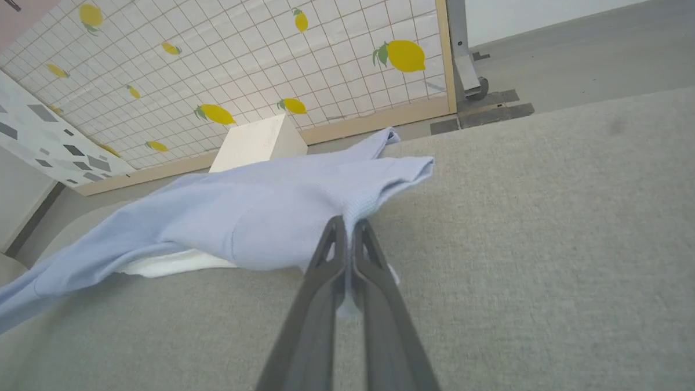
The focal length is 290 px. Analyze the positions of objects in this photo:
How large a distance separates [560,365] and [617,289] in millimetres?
56

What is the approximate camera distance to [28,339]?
322 millimetres

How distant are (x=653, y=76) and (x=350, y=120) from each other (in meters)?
0.712

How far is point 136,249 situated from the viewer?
28.2cm

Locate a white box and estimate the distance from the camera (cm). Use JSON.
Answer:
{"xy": [258, 143], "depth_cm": 81.3}

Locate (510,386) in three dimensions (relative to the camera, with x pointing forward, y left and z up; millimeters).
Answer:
(151, -88, -102)

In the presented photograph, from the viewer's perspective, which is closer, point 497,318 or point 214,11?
point 497,318

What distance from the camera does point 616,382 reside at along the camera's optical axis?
138mm

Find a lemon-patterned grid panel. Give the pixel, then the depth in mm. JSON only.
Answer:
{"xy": [258, 60], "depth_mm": 724}

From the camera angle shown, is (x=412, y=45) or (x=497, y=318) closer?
(x=497, y=318)

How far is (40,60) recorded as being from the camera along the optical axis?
30.20 inches

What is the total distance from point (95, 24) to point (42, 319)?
0.718m

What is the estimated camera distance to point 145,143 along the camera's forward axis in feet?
3.363

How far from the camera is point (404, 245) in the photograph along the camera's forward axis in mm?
222

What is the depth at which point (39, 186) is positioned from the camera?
5.028 feet

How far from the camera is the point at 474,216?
218 millimetres

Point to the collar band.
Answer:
(171,263)

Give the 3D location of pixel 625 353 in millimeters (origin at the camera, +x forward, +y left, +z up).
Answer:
(143, -144, -82)

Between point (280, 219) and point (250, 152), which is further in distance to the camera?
point (250, 152)

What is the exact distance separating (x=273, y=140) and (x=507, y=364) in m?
0.738
